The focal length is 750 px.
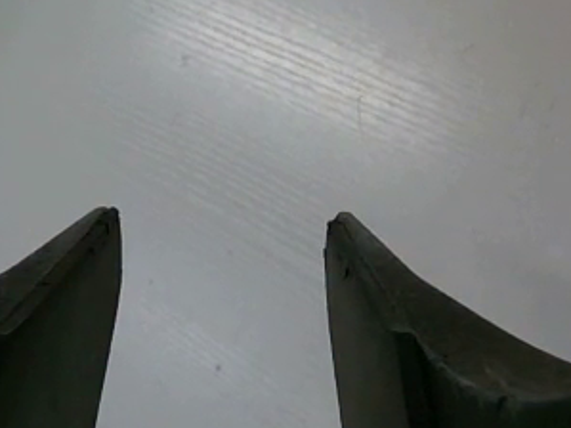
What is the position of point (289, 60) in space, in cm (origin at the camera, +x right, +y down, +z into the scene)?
(0.2, -8.1, 38.7)

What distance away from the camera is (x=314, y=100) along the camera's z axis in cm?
38.3

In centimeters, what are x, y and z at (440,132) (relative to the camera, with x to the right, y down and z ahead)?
(7.4, -4.0, 36.2)

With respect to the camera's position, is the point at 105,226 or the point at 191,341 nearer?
the point at 105,226

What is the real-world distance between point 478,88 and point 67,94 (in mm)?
236

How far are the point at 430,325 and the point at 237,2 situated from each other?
33.2cm

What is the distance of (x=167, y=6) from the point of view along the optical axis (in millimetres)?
411

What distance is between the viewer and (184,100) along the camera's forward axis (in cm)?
40.9

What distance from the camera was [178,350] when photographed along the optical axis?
0.419 metres

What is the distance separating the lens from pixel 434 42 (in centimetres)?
36.0

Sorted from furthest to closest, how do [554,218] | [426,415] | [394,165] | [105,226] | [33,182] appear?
[33,182], [394,165], [554,218], [105,226], [426,415]

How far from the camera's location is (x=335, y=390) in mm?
388

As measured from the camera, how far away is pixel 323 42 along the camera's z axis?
1.246ft

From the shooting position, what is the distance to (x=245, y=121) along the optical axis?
1.303ft

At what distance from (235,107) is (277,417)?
16.3 centimetres

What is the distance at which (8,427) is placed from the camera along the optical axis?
0.281ft

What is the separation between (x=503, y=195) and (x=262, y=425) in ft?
0.560

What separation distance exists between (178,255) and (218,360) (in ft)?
0.197

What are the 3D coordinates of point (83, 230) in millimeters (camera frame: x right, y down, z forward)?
(-35, 3, 131)

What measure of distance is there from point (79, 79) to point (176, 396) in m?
0.190

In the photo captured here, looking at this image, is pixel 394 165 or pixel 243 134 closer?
pixel 394 165

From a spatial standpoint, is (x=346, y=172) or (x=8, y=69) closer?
(x=346, y=172)

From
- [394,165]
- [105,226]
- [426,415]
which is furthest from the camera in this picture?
[394,165]
